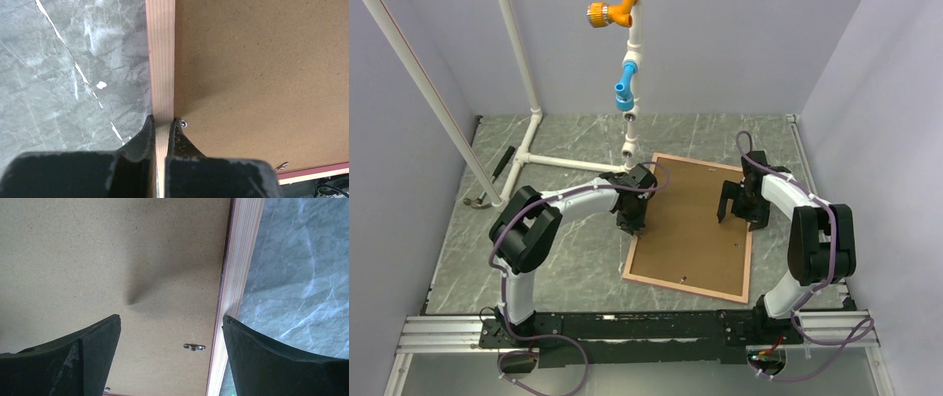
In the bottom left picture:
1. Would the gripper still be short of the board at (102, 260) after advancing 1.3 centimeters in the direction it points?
Yep.
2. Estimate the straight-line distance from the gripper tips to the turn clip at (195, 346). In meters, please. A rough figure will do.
Estimated at 0.06 meters.
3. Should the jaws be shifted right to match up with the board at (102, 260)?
Nope.
